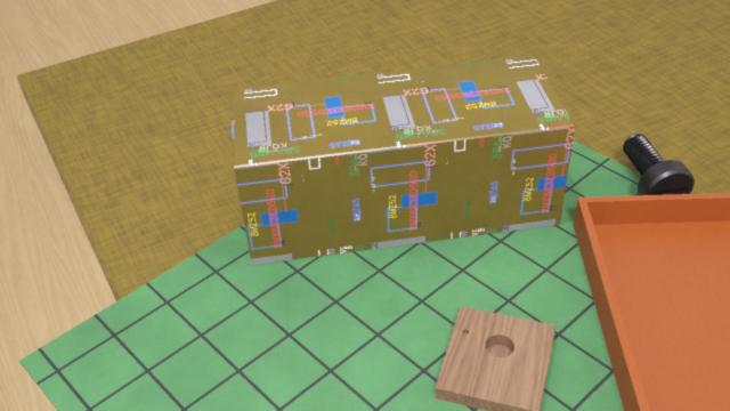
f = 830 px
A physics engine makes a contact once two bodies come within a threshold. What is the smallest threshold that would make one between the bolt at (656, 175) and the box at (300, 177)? 6 cm.
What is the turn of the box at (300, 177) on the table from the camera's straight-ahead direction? 84°.
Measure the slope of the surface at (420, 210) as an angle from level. 90°.
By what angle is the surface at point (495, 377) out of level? 0°.
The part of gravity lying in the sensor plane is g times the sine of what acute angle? 49°.
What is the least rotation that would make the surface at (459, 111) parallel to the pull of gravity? 90°.
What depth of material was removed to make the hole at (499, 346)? 1 cm.
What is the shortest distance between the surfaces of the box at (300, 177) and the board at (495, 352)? 7 cm.
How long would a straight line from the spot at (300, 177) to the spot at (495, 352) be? 17 cm.
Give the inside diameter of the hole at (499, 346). 2 cm.
